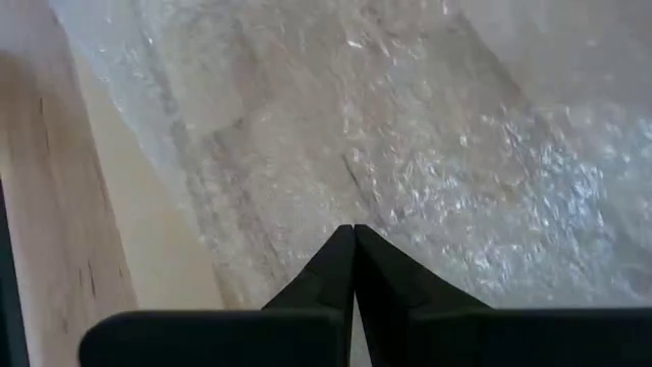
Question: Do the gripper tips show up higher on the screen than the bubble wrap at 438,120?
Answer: No.

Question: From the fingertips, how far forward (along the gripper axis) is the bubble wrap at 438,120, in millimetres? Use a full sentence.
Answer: The remaining forward travel before the fingers are even with the bubble wrap at 438,120 is 29 mm.

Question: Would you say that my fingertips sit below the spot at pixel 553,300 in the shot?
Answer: No.

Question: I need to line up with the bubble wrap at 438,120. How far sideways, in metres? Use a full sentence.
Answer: Taken left-right from the claw, the bubble wrap at 438,120 is located 0.031 m to the right.

